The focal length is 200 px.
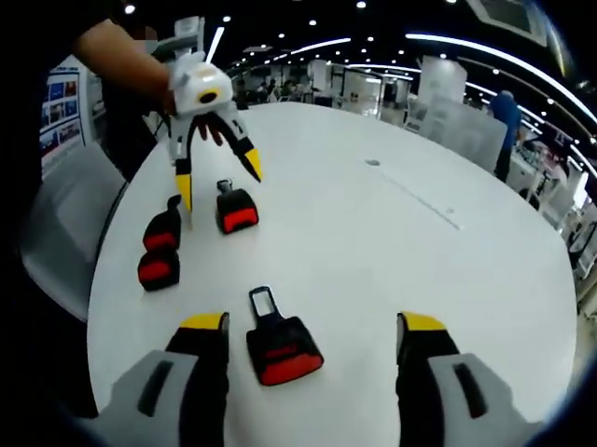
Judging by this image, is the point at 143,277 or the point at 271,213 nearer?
the point at 143,277

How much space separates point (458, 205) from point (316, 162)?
0.33 m

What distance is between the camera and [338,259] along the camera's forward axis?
0.22 m

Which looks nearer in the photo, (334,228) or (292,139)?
(334,228)

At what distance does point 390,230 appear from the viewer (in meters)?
0.26

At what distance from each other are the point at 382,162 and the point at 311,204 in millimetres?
268

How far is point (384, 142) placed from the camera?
607 mm

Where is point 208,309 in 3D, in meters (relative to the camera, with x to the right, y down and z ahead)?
(-0.095, 0.080, 0.165)

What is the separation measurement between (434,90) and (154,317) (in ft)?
17.41

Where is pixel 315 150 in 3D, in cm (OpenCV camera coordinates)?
(2.7, -20.3, 48.3)

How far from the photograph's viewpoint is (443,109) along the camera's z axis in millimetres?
685

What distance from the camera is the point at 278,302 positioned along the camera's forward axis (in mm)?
178

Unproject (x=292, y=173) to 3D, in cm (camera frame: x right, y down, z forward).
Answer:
(-2.5, -10.8, 37.6)

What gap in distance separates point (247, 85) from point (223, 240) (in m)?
6.56

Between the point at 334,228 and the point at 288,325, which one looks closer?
the point at 288,325

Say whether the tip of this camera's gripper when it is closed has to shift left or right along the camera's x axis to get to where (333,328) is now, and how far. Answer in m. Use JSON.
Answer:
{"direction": "right", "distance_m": 0.021}

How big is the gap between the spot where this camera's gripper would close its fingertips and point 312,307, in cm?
5.0

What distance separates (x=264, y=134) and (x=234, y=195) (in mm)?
443

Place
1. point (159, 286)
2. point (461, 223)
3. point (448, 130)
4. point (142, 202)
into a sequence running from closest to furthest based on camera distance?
point (159, 286)
point (461, 223)
point (142, 202)
point (448, 130)

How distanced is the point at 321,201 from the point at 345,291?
158 millimetres

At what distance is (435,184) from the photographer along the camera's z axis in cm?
38.0

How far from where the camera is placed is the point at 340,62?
437.5 cm

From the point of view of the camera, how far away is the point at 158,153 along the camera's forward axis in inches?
22.41

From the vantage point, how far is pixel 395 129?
808 mm

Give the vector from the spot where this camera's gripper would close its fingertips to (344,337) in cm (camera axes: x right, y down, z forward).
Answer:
(3.0, 3.4, 2.6)

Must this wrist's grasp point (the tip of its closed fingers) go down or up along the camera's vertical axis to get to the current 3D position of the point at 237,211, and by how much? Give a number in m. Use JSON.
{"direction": "up", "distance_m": 0.082}

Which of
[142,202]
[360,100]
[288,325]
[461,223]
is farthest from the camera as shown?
[360,100]
